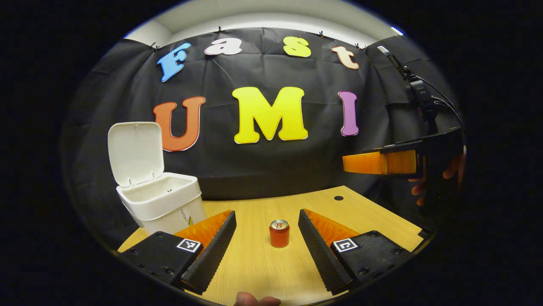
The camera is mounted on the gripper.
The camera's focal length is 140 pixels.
> What's the z-distance of point <314, 183> from the camera?
About 69.8 centimetres.
> How far away from the viewer does point <348, 73> sit?
About 60.6 centimetres.
> Tell me the distance between the camera and point <329, 128>.
About 62.6 centimetres.
